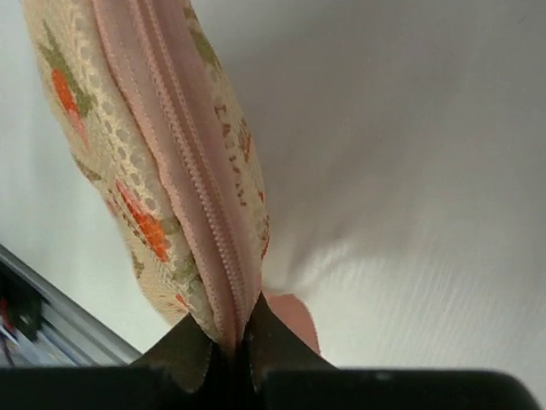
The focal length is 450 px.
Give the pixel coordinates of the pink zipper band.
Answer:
[189, 162]

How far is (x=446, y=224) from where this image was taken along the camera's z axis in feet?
0.776

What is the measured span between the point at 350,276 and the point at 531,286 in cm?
9.3

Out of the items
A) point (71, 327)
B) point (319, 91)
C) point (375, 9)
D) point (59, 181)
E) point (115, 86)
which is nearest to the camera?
point (115, 86)

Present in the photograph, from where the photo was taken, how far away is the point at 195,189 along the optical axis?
8.4 centimetres

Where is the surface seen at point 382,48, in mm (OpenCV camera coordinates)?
(56, -80, 237)

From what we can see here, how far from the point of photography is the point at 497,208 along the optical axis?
222 millimetres

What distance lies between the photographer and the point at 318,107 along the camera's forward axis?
264 mm

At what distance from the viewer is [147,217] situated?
0.088 m

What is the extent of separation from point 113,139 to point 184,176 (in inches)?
0.61

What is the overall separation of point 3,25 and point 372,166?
0.412m

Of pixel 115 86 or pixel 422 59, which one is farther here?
pixel 422 59

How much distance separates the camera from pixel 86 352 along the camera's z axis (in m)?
0.474

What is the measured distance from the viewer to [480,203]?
0.739 feet

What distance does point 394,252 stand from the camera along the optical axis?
0.835 ft

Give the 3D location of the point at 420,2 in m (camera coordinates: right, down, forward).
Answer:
(0.071, -0.097, 0.223)

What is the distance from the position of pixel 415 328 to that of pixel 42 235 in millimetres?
405

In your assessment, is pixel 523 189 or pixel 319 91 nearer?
pixel 523 189
